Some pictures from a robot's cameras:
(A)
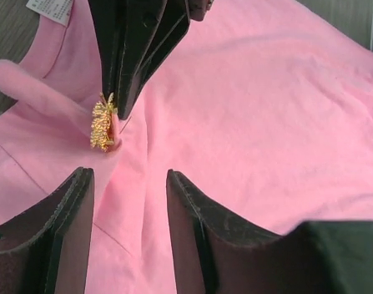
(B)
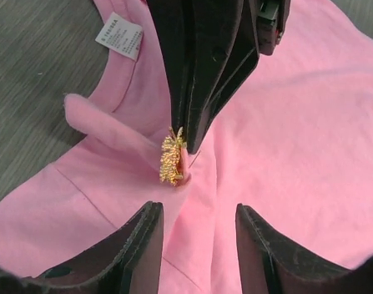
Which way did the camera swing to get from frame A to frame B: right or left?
left
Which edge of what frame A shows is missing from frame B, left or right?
right
